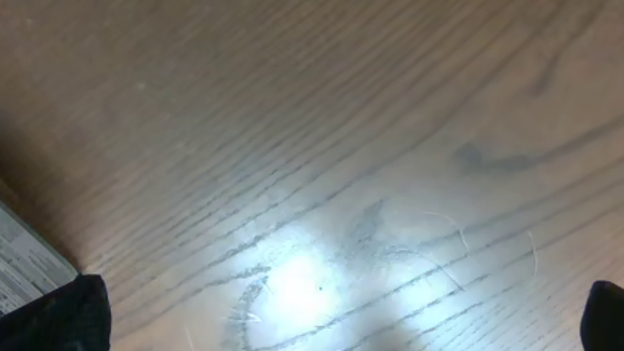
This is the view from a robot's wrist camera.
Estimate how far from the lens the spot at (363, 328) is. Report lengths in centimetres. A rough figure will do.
28 cm.
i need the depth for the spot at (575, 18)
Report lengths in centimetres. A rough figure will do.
23 cm.
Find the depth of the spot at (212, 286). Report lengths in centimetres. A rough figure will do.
27 cm.
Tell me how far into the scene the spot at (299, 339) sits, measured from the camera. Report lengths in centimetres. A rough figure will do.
29 cm.
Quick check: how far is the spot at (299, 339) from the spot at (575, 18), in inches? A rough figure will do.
9 in.
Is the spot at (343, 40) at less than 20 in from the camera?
Yes.
